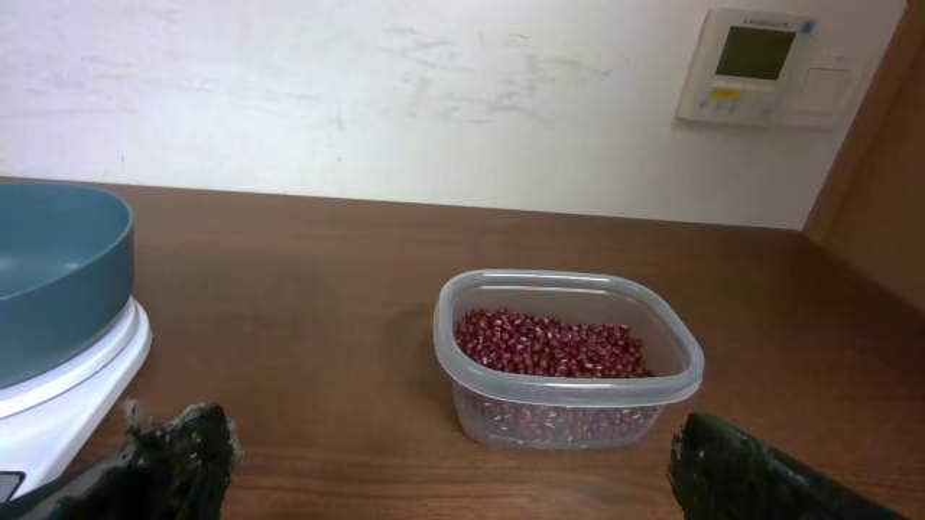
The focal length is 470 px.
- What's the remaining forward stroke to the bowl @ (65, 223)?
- 24.0cm
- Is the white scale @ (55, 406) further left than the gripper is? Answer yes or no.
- Yes
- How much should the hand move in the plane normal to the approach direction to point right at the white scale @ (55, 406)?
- 22.9cm left, 11.4cm down
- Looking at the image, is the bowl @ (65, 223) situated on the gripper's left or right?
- Left
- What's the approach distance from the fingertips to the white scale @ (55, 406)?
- 13.1cm
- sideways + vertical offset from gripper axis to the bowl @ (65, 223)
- 28.3cm left, 4.3cm down
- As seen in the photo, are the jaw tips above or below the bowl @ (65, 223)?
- Below
